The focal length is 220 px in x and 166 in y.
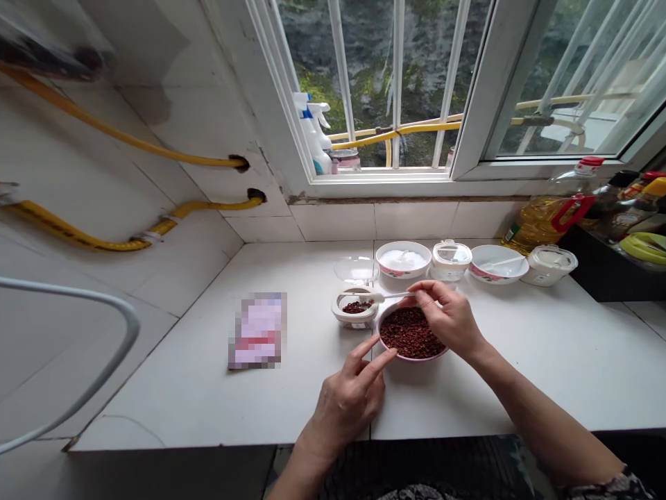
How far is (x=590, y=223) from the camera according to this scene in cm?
34.2

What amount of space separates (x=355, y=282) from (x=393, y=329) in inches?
4.78

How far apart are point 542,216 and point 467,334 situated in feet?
1.274

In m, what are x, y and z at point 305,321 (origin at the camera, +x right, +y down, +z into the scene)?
(-0.046, 0.179, 0.435)

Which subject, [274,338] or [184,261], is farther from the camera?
[184,261]

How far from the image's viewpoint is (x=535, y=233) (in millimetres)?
397

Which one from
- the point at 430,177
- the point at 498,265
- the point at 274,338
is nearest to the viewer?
the point at 274,338

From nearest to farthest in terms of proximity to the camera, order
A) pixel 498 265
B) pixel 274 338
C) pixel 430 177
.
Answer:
pixel 274 338 → pixel 498 265 → pixel 430 177

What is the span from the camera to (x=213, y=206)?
0.556 meters

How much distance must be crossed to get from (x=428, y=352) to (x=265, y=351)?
0.826ft

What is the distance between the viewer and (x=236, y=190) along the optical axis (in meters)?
0.537

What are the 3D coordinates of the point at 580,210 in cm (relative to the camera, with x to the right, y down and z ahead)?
(46.1, -10.0, 31.0)

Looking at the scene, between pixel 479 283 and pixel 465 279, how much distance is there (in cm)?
2.9

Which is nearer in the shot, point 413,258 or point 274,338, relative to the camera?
point 274,338

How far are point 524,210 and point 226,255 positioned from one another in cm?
72.4

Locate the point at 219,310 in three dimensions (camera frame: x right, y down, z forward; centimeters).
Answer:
(-20.9, 15.5, 48.9)

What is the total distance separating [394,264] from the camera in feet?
1.406

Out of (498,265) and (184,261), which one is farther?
(184,261)

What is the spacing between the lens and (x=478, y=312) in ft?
1.214

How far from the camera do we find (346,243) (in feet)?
2.020

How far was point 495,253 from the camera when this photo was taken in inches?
17.18

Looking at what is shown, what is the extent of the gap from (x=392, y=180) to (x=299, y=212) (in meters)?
0.244

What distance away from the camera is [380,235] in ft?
1.910
